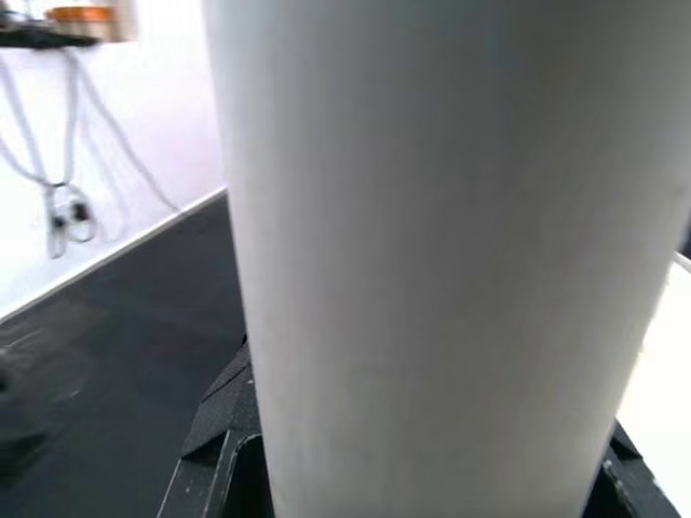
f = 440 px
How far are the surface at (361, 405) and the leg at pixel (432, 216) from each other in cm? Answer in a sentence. The vector from the surface at (361, 405) to the leg at pixel (432, 216) has a length of 2.6 cm.
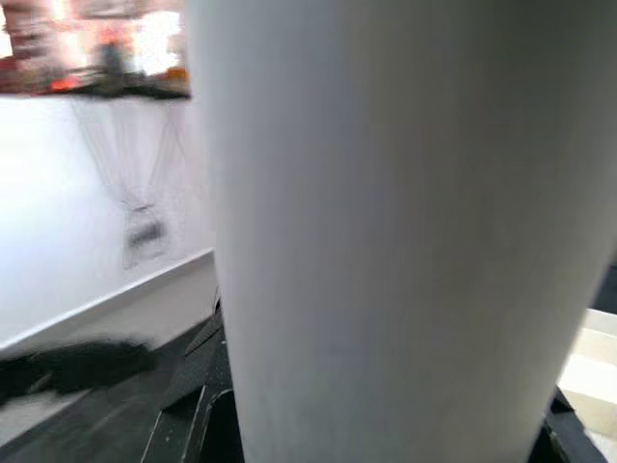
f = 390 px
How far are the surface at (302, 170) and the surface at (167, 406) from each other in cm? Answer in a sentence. The vector from the surface at (302, 170) to the surface at (167, 406) has a length of 4.6 cm.
